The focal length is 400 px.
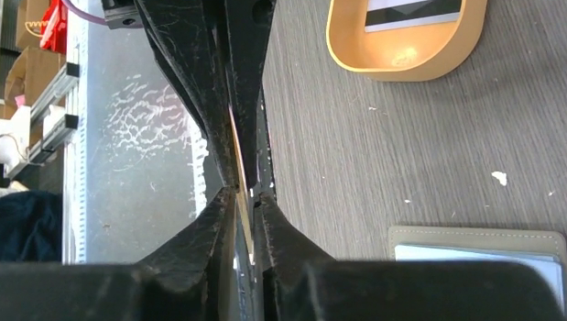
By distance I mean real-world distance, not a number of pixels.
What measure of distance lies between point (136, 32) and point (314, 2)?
0.37 metres

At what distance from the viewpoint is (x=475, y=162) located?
0.27 meters

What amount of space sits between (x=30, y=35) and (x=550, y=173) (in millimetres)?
3954

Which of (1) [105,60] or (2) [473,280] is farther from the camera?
(1) [105,60]

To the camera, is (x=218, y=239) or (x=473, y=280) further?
(x=218, y=239)

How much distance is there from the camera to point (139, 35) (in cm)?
61.7

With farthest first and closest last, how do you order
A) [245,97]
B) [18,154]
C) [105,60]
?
[18,154] → [105,60] → [245,97]

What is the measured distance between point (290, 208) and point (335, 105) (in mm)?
103

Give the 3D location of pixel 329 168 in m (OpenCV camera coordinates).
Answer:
(0.039, 0.007, 0.348)

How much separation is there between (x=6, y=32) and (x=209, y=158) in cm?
396.3

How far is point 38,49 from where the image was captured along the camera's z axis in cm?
260.5

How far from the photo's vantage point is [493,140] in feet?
0.86

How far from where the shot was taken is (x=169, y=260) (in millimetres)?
81

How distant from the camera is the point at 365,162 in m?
0.33

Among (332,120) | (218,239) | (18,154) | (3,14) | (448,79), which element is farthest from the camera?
(3,14)

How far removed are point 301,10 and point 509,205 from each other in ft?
0.82

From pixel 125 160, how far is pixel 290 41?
35.2cm

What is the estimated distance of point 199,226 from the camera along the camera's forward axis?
10.6 cm

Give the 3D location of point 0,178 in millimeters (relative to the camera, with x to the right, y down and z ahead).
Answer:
(-772, 49, 1014)

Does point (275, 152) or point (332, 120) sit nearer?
point (332, 120)

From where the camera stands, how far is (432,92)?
11.53 inches

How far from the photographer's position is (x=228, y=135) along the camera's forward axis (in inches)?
6.17

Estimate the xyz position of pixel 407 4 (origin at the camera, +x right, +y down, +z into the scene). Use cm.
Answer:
(9.4, -11.9, 30.7)
